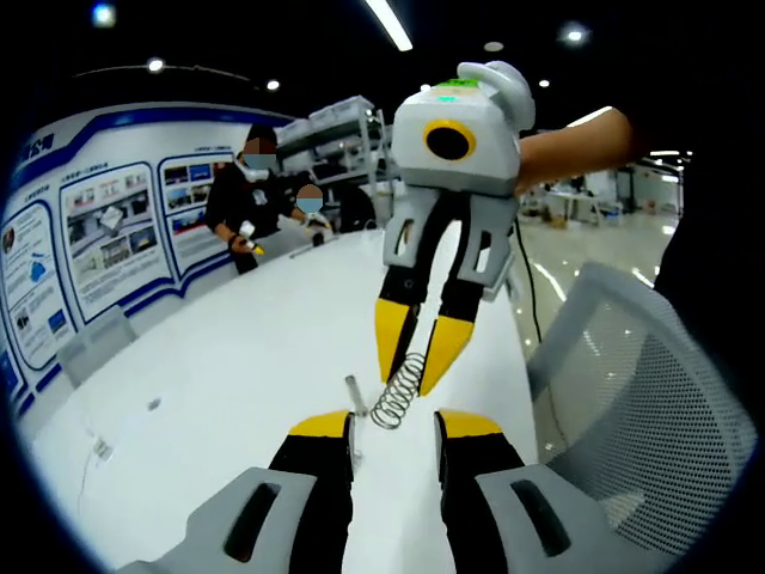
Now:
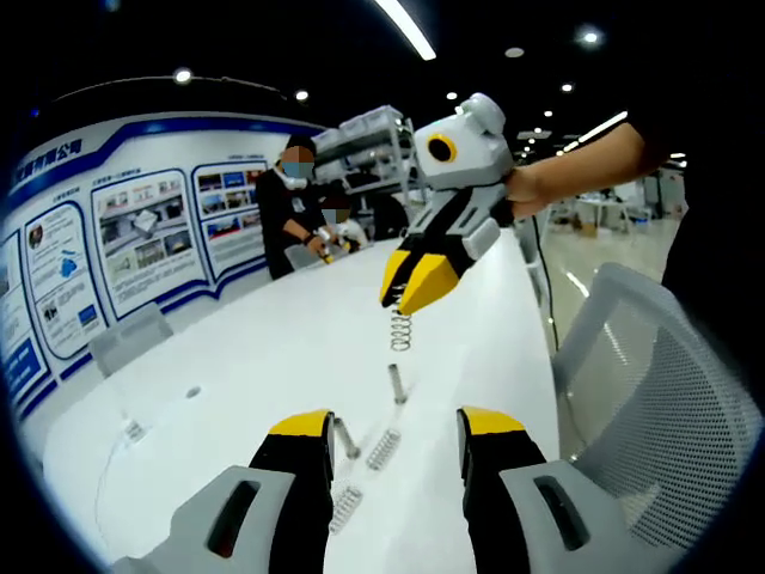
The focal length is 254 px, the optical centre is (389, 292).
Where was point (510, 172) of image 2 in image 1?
moved
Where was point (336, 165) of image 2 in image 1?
[304, 156]
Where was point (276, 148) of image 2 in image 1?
[242, 140]
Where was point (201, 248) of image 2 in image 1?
[166, 244]
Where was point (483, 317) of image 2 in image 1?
hidden
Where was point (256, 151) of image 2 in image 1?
[223, 142]
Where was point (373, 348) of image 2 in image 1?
[338, 350]
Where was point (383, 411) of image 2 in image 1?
hidden
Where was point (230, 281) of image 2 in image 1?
[195, 278]
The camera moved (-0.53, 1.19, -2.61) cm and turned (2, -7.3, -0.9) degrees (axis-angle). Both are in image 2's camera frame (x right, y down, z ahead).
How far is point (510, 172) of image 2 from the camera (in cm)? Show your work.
Match in image 1: it moved, so can't triangulate
Depth ≈ 19.5 cm
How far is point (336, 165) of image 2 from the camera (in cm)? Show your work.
Match in image 1: (304, 156)
Lens distortion: too large to triangulate
Depth ≈ 318.2 cm
